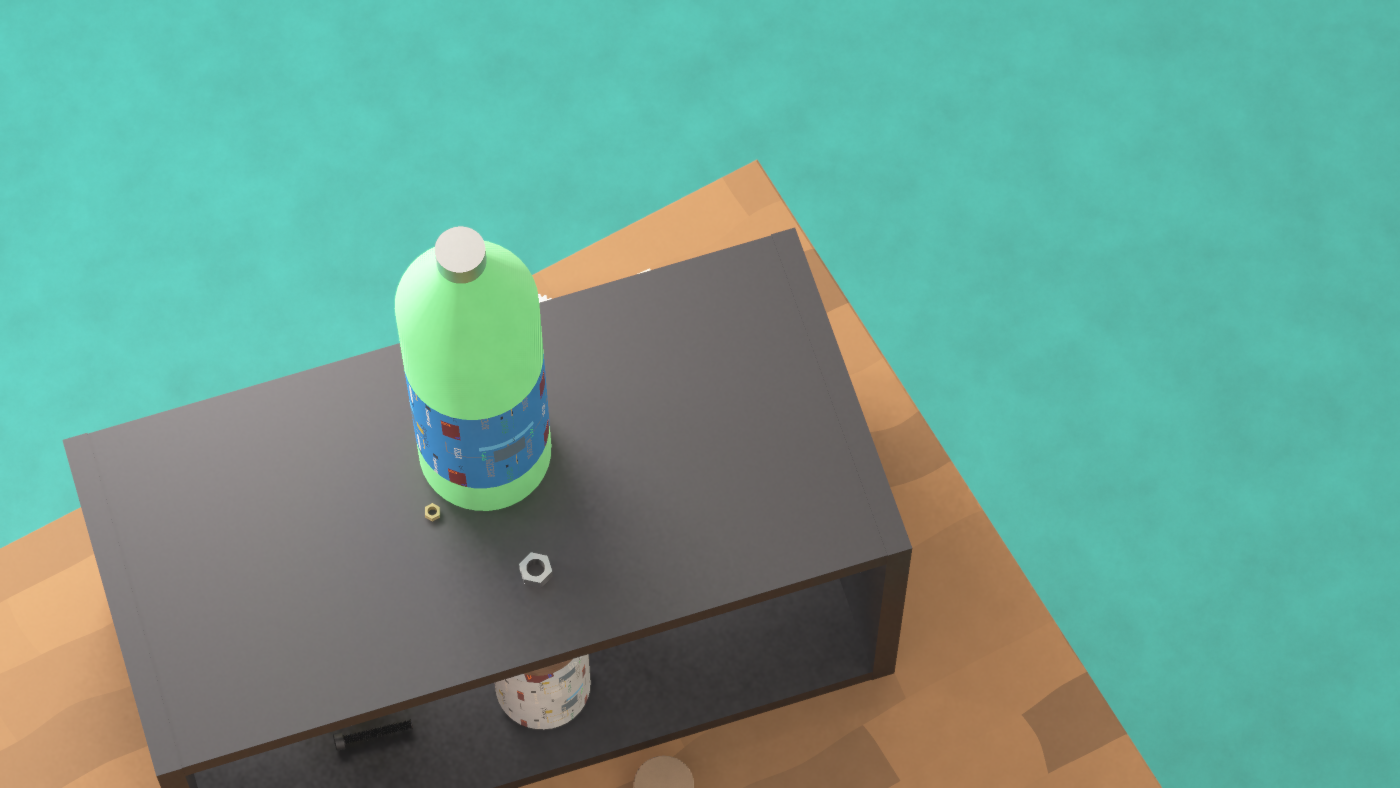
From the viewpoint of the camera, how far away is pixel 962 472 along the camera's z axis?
3.658 m

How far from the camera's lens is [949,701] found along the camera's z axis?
111.84 inches

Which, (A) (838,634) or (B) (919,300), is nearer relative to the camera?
(A) (838,634)

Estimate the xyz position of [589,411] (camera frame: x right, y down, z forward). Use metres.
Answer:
(-0.074, 0.012, 2.657)

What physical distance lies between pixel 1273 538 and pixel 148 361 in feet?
3.439

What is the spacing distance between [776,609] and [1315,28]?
4.050 ft

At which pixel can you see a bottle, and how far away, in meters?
(475,371), 2.417 meters

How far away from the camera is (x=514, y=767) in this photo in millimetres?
2803

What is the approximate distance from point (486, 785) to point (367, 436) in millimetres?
296

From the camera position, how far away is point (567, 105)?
12.484 ft

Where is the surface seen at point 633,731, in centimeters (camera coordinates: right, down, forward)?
(-4.7, 23.8, 281.4)

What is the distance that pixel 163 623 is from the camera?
2.597 meters

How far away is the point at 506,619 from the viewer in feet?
8.526

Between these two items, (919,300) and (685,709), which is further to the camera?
(919,300)

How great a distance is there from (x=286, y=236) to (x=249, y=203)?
5.0 centimetres

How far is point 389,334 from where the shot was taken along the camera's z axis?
3.711m

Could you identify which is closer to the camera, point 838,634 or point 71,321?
point 838,634

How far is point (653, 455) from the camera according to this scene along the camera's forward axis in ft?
8.675
